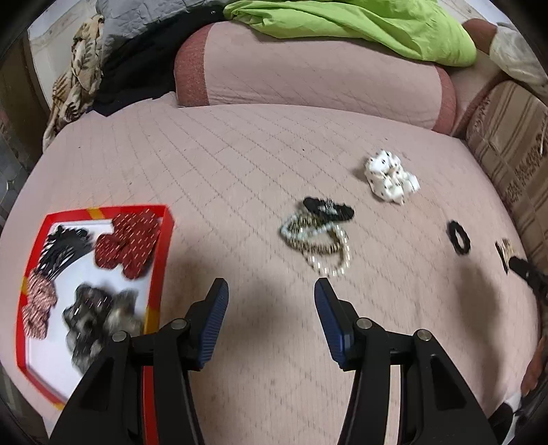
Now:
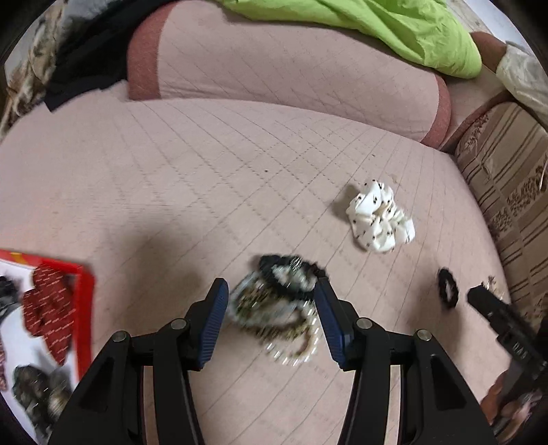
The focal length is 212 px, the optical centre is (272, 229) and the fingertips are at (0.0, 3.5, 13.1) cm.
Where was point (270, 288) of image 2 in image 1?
[311, 218]
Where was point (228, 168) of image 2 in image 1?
[275, 149]
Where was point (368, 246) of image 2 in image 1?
[383, 195]
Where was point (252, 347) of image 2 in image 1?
[300, 262]
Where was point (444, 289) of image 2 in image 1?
[454, 236]
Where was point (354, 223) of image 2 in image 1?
[371, 182]
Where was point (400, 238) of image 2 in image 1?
[407, 187]
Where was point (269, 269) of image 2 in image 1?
[310, 207]
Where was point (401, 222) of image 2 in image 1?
[407, 178]
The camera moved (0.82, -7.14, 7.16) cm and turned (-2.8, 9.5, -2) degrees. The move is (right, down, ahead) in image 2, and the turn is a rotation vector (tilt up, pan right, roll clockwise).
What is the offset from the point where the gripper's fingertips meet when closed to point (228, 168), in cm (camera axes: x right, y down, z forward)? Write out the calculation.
Same point in image 1: (275, 149)
Lens distortion: too large to triangulate
Depth by eye ≈ 23.0 cm
Right of the camera ≈ -5.0 cm
Down from the camera ≈ -6.9 cm
Offset = (right, down, depth) − fingertips = (-5.0, -6.9, 23.0) − (0.0, 3.5, 13.1) = (-5.0, -10.4, 9.9) cm
Would the fingertips close on that exact spot? no
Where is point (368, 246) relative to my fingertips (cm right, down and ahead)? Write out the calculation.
Same point in image 1: (383, 195)
Lens distortion: too large to triangulate
Depth by eye ≈ 20.0 cm
Right of the camera ≈ 9.8 cm
Down from the camera ≈ 1.7 cm
Offset = (right, down, depth) − fingertips = (9.8, 1.7, 20.0) − (0.0, 3.5, 13.1) = (9.8, -1.8, 6.9) cm
Would the fingertips close on that exact spot? no
